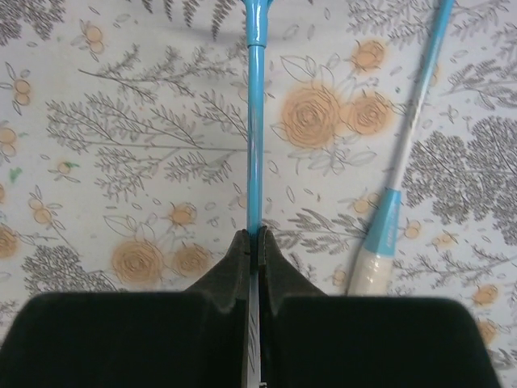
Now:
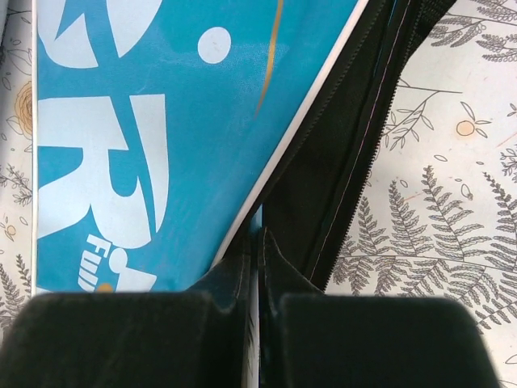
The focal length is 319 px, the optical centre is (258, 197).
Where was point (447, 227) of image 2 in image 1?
out of view
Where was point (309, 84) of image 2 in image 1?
out of view
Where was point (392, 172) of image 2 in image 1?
out of view
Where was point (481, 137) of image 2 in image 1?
out of view
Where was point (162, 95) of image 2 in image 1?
out of view
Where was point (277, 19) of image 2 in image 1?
out of view
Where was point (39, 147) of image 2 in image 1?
out of view
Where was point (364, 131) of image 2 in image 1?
out of view
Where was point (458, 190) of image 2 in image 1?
out of view
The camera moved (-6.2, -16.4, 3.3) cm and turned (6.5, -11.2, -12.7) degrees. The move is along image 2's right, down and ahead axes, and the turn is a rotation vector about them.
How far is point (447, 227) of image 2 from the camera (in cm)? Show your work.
Same point in image 1: out of view, so can't triangulate
Depth ~ 17.4 cm
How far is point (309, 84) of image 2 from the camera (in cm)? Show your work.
Same point in image 1: out of view, so can't triangulate
Depth ~ 13.0 cm
